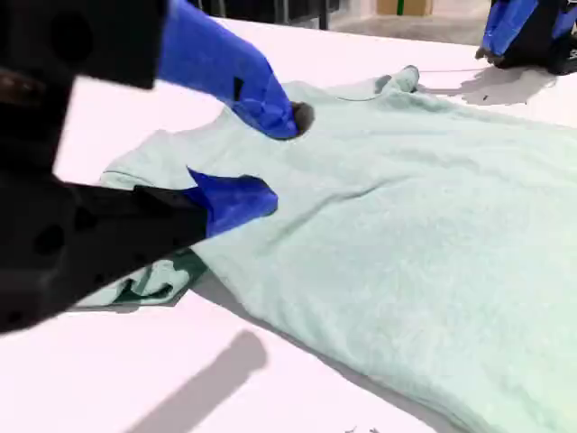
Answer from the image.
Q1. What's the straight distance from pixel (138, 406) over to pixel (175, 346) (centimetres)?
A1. 2.2 cm.

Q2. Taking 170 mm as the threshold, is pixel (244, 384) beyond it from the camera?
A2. Nope.

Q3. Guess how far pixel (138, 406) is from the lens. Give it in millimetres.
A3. 126 mm.

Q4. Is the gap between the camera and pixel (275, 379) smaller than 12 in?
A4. Yep.

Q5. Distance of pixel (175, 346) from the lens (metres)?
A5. 0.142 m.

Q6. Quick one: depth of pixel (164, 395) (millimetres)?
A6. 128 mm.

